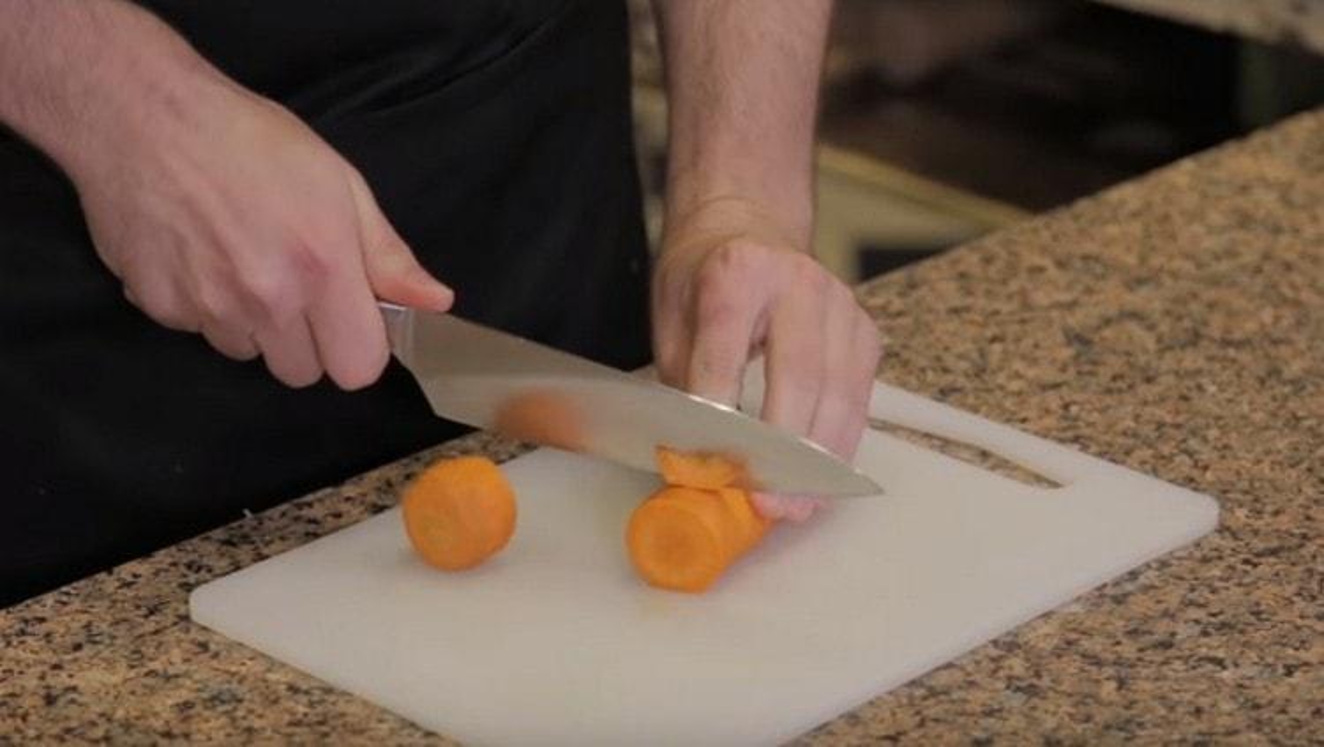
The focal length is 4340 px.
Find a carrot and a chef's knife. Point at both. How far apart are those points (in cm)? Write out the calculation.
Carrot: at (692, 525), depth ≈ 164.5 cm
Chef's knife: at (599, 407), depth ≈ 171.7 cm
Difference across the image ≈ 5.7 cm
Depth difference = 171.7 − 164.5 = 7.2 cm
Straight-line distance = √(difference across the image² + depth difference²) = √(5.7² + 7.2²) = 9.2 cm
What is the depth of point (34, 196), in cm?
183.0
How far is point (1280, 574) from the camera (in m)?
1.677
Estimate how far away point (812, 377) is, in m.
1.750
